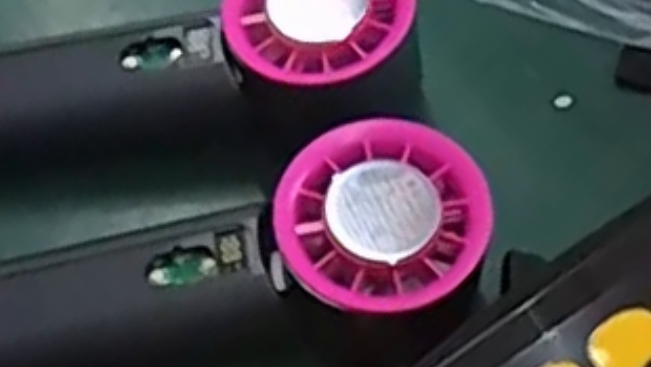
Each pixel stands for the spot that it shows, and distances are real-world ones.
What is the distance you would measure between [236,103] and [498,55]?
0.092m

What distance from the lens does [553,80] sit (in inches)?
15.67

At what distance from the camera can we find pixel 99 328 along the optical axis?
1.072 ft

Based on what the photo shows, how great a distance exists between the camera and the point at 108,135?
1.224ft

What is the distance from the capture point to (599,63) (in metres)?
0.401

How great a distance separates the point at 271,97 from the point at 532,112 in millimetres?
90

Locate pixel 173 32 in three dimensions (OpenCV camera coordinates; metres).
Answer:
(-0.047, -0.047, 0.365)

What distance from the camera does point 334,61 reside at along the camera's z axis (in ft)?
1.123

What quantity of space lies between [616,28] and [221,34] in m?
0.117

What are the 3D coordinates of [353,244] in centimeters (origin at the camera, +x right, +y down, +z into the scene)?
(0.7, 1.6, 31.2)

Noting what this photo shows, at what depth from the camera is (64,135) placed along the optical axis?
37.2 centimetres

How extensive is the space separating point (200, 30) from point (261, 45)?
2.5 cm

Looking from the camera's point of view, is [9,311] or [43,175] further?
[43,175]

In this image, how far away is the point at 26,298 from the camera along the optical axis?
0.329m

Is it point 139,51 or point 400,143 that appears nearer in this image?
point 400,143

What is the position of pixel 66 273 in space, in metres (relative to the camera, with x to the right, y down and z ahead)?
(-0.073, 0.025, 0.331)

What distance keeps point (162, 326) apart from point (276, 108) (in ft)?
0.272

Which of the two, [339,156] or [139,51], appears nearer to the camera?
[339,156]

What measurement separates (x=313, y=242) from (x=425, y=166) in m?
0.038

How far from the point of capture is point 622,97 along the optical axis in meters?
0.401

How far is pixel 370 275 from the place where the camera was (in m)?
0.313
